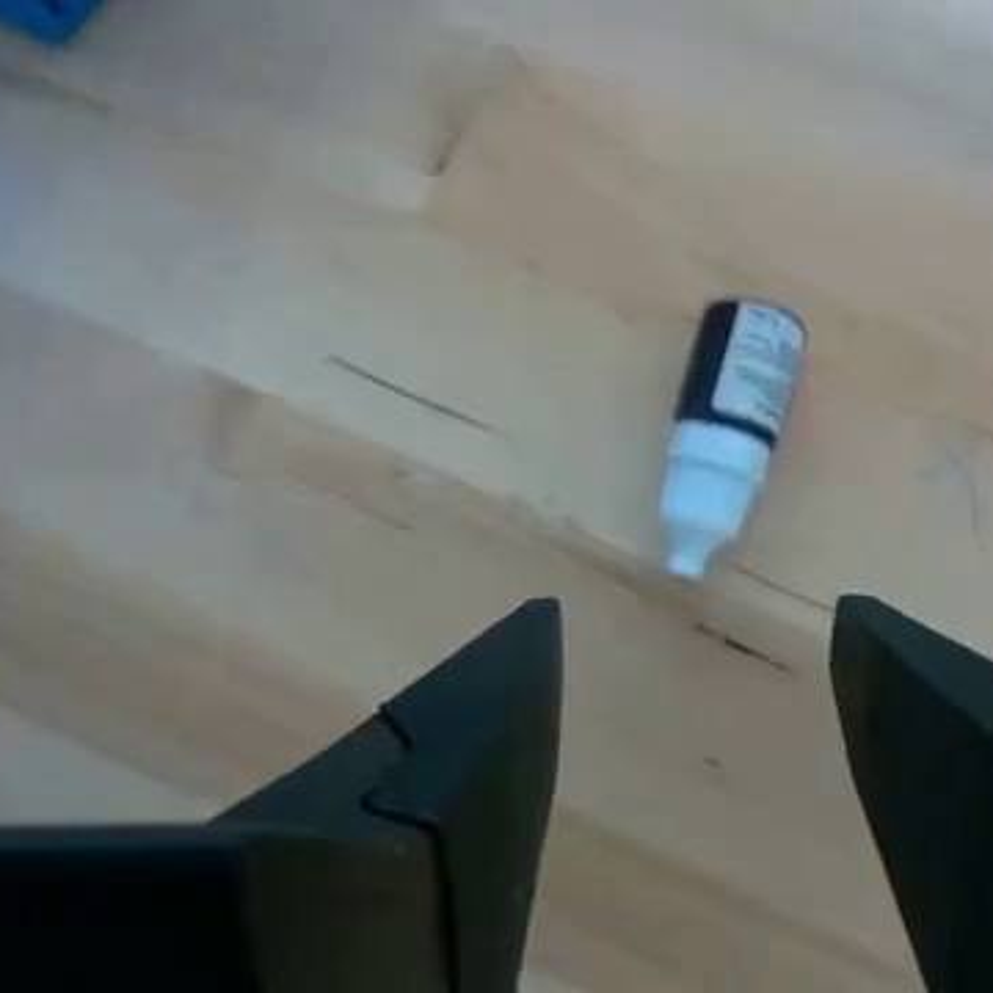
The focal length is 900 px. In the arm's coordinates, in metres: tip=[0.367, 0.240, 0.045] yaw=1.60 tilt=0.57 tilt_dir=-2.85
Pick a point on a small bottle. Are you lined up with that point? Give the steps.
Small bottle: at (737, 387)
Where the gripper would land: (742, 650)
Gap right in the image ~ 0.001 m
Gap up in the image ~ 0.044 m
Image right, in the arm's axes = (cos(yaw), sin(yaw)) = (cos(1.60), sin(1.60)) = (-0.029, 1.000)
Image up, in the arm's axes = (-sin(yaw), cos(yaw)) = (-1.000, -0.029)
Move = gap right * image right + gap up * image up = 0.001 * (-0.029, 1.000) + 0.044 * (-1.000, -0.029) = (-0.044, 0.000) m
New position = tip + move = (0.367, 0.240) + (-0.044, 0.000) = (0.323, 0.240) m
Length of the move = sqrt((-0.044)**2 + 0.000**2) = 0.044 m
Lined up (within 0.02 m)? 0.044 >= 0.02, so no
